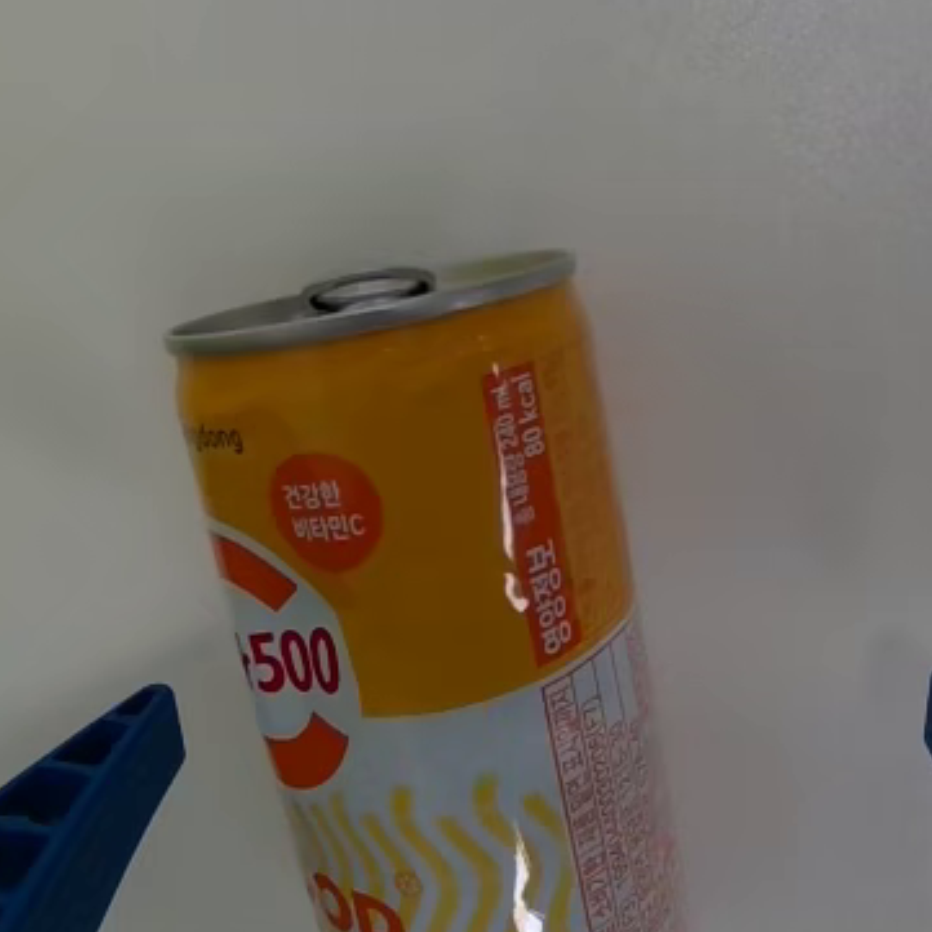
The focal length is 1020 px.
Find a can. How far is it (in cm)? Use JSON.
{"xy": [453, 749], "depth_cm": 11.7}
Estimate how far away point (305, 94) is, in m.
0.152
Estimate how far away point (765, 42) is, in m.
0.139
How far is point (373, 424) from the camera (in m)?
0.108
